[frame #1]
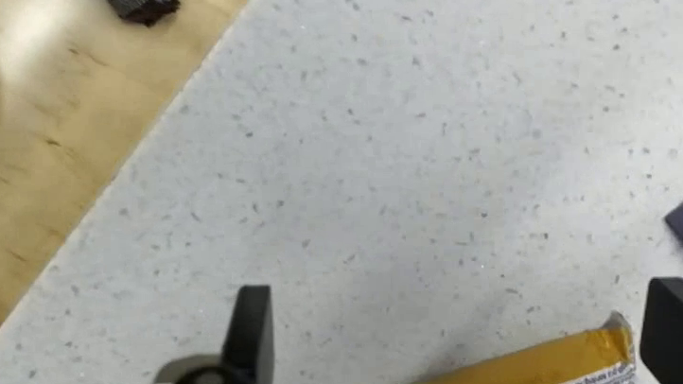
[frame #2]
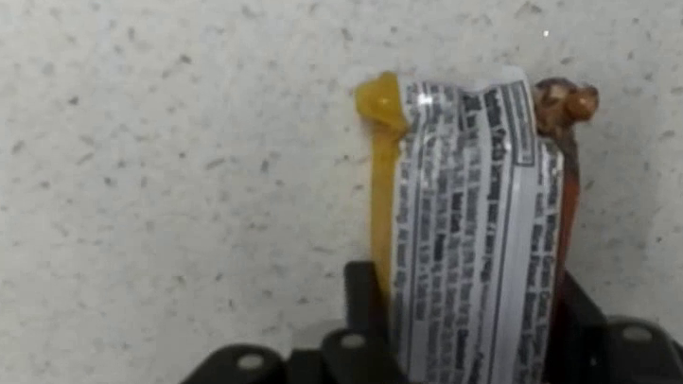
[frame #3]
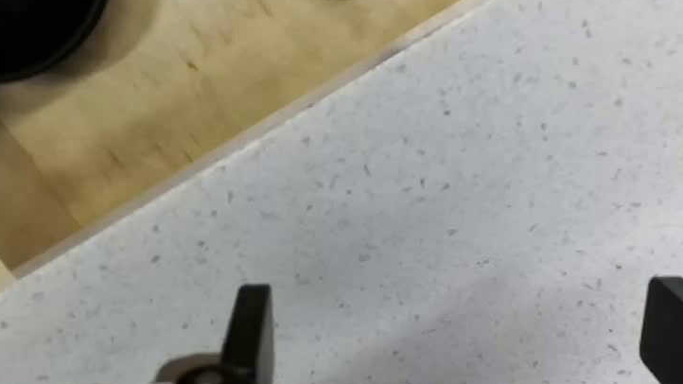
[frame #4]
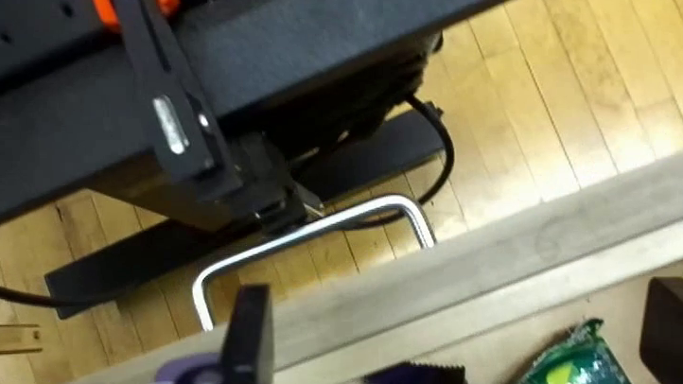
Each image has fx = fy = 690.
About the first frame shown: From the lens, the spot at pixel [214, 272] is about 23.0 cm away.
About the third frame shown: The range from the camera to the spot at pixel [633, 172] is 23.9 cm.
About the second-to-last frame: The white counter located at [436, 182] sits 23.4 cm from the camera.
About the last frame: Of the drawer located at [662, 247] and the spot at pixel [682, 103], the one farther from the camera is the spot at pixel [682, 103].
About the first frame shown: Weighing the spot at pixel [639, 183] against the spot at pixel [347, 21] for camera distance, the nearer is the spot at pixel [347, 21].
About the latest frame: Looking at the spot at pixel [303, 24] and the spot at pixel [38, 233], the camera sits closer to the spot at pixel [303, 24].
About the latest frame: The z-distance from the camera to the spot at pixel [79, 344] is 104.0 cm.
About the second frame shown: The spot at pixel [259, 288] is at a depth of 16.6 cm.
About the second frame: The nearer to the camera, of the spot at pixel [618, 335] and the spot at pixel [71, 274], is the spot at pixel [618, 335].
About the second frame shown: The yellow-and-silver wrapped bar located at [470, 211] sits 13.8 cm from the camera.
